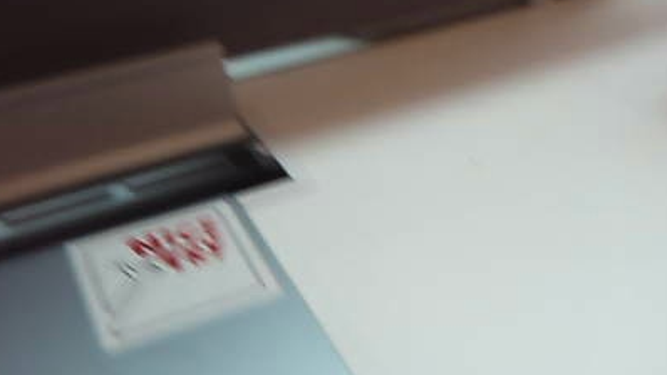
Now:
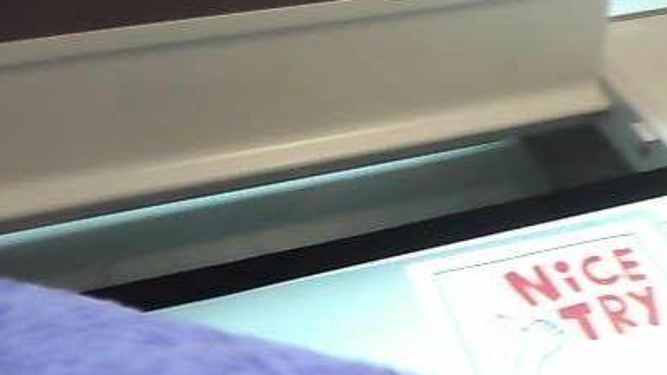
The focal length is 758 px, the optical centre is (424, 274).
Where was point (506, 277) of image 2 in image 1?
[128, 242]
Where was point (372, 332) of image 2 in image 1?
[38, 284]
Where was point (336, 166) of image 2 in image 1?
[42, 197]
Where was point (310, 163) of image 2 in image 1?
[22, 197]
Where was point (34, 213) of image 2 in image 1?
out of view
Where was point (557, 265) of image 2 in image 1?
[162, 232]
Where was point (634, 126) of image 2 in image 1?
[254, 147]
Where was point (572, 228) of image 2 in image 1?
[179, 212]
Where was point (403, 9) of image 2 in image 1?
[70, 88]
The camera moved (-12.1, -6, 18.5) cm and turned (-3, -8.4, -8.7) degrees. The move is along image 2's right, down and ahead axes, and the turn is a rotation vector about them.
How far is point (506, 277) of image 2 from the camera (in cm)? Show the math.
In image 1: (128, 242)
Lens distortion: small
Corrected for the turn = (128, 242) rotated by (3, 8.4, 8.7) degrees = (259, 170)
Disparity in x = 259 - 506 = -247 px
Pixels from centre = 259 - 424 = -165 px
Depth = (focal length * move right - pixels from centre * move ahead) / disparity = (758 * (-12.1) - (-165) * 18.5) / (-247) = (-9171.8 - (-3052.5)) / (-247) = -6119.3 / (-247) = 24.8 cm
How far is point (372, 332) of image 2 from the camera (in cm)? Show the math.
In image 1: (38, 284)
Lens distortion: small
Corrected for the turn = (38, 284) rotated by (3, 8.4, 8.7) degrees = (174, 198)
Disparity in x = 174 - 372 = -198 px
Pixels from centre = 174 - 424 = -250 px
Depth = (focal length * move right - pixels from centre * move ahead) / disparity = (758 * (-12.1) - (-250) * 18.5) / (-198) = (-9171.8 - (-4625)) / (-198) = -4546.8 / (-198) = 23.0 cm
